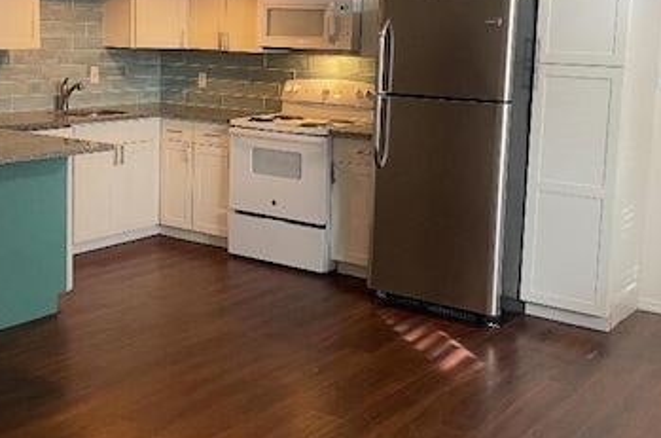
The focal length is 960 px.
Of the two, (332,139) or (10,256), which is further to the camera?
(332,139)

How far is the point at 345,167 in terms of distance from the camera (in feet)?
19.3

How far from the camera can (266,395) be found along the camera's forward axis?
4089 mm

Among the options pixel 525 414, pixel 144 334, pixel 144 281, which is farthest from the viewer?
pixel 144 281

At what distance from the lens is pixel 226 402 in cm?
399

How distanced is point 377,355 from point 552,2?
2007 millimetres

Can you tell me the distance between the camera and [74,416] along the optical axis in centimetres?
376

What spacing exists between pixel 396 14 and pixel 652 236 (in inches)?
73.6

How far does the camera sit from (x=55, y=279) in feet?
16.2

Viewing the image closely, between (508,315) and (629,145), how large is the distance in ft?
3.64

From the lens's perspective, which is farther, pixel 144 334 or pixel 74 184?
pixel 74 184

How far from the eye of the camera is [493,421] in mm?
3938

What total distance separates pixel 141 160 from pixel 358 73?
1611 mm

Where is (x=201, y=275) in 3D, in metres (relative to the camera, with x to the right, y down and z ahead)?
(-0.80, 0.35, 5.90)

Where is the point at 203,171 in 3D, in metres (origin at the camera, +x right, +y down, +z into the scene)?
(-0.87, -0.32, 6.55)

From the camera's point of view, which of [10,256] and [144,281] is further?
[144,281]

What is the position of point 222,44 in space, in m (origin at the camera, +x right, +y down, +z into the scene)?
(-0.76, -1.22, 6.65)

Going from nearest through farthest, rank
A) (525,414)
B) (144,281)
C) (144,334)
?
(525,414), (144,334), (144,281)

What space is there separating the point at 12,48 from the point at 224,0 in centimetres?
157

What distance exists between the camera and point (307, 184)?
5966mm

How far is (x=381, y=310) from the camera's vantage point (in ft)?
17.7

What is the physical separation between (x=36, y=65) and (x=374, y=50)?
90.0 inches

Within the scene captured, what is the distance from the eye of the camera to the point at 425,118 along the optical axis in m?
5.21
